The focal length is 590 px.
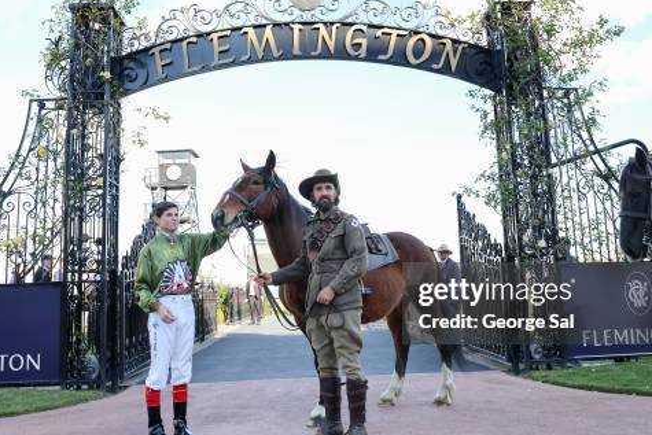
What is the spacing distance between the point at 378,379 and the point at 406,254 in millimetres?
2442

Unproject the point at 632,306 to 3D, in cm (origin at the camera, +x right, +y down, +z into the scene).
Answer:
(449, 131, 869)

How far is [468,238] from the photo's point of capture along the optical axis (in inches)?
417

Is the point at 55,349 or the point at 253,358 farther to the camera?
the point at 253,358

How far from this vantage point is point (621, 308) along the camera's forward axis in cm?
867

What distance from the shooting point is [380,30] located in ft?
29.9

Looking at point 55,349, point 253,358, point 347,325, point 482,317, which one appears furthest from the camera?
point 253,358

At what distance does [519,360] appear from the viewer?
27.9 feet

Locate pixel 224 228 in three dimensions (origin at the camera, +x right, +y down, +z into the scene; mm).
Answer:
(-827, 89, 4827)

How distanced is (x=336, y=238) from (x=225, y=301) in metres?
20.6

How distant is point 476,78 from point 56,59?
632cm

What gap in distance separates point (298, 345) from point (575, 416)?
29.6ft

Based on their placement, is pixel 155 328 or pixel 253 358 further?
pixel 253 358

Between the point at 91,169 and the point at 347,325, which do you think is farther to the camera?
the point at 91,169

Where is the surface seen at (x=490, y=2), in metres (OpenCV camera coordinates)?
(2.55, -3.34, 9.13)

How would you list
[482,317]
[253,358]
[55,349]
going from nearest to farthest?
1. [55,349]
2. [482,317]
3. [253,358]

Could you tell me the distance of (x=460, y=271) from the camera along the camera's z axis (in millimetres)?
10103

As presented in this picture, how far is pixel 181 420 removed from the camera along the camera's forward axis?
484 cm

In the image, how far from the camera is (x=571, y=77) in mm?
8914

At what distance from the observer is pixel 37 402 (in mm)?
6935

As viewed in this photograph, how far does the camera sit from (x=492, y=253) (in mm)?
9270

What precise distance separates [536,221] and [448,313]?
255cm

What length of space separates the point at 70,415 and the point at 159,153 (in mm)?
32983
